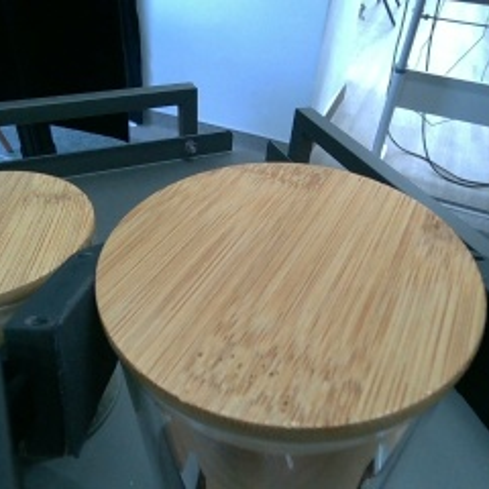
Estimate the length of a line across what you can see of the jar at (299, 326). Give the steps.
Physical span ≈ 5.0 cm
Opposite edges: (104, 326), (483, 326)
Span in pixels = 483 − 104 = 379 px
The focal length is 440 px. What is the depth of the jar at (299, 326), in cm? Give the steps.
Depth = focal length × physical span / span in pixels = 440 × 5.0 / 379 = 5.8 cm
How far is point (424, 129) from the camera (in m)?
2.013
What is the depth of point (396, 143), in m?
1.885
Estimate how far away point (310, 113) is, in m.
0.295
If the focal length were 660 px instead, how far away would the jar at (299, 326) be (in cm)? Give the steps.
Depth = focal length × physical span / span in pixels = 660 × 5.0 / 379 = 8.7 cm
